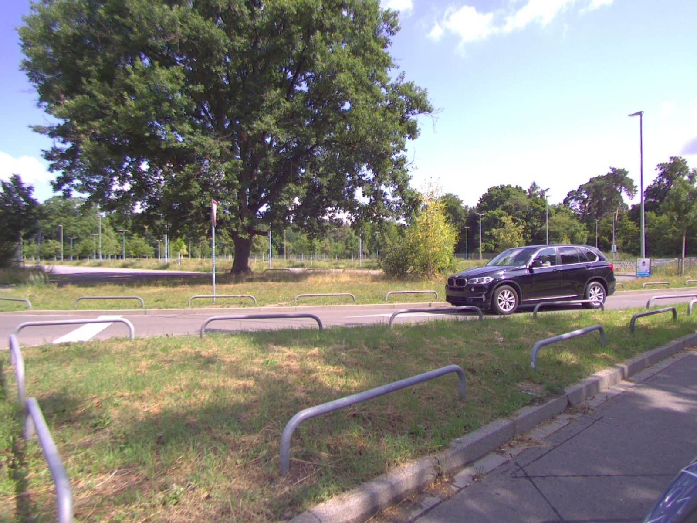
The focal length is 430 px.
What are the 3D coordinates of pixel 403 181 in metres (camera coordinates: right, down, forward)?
(3.03, -4.24, 23.81)

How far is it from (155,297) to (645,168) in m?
23.8

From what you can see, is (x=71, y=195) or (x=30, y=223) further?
(x=30, y=223)

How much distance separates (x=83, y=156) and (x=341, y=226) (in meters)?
11.6

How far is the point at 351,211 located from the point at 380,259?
3.95 metres

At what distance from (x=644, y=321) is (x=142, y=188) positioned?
27051mm

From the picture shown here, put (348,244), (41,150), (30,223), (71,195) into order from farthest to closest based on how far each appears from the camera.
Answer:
(348,244), (30,223), (41,150), (71,195)

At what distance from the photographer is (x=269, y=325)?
28.9ft

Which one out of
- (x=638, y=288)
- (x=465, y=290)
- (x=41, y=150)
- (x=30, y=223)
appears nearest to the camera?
(x=465, y=290)

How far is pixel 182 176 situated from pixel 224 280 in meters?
5.81

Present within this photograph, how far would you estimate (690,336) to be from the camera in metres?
6.87

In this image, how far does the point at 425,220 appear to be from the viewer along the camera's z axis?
68.6 ft

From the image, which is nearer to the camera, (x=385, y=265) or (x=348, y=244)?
(x=385, y=265)

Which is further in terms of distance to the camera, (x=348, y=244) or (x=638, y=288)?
(x=348, y=244)

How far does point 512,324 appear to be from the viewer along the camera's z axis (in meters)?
7.32

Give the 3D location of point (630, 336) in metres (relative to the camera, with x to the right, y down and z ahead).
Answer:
(4.15, 1.06, 6.40)

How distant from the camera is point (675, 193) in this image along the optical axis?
27694mm

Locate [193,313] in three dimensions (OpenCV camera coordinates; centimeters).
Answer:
(-411, 133, 1144)

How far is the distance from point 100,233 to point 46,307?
67.5 meters

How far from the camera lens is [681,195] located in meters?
27.2

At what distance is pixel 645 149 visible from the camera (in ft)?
73.0

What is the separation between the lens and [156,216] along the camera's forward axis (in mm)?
29562

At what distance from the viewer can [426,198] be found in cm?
2040
